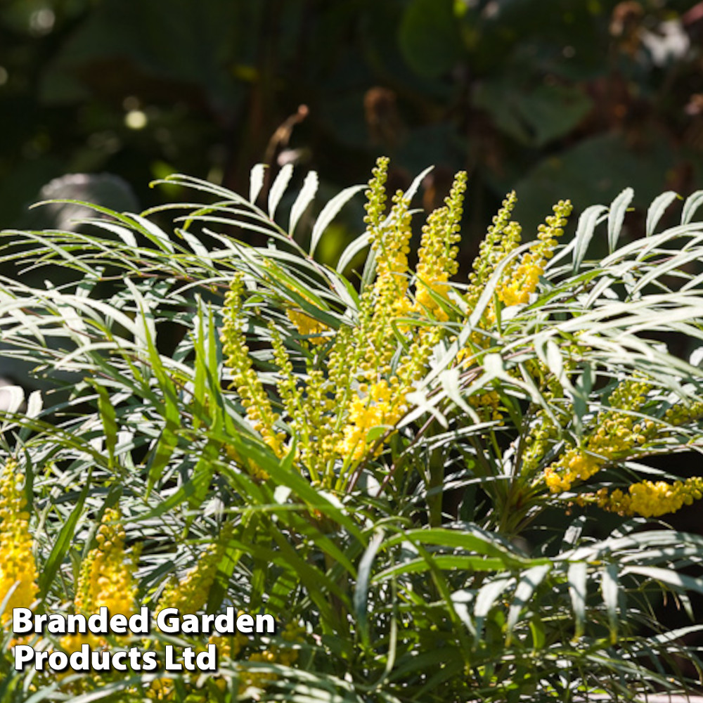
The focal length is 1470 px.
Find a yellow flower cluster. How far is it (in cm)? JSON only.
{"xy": [105, 578], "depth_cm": 95.4}
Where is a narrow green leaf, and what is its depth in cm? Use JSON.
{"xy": [62, 543], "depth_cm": 101.2}
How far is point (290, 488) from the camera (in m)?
0.900
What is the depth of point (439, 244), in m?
1.113
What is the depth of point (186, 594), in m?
0.974
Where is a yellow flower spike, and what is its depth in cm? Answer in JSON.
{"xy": [247, 374], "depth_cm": 99.4}
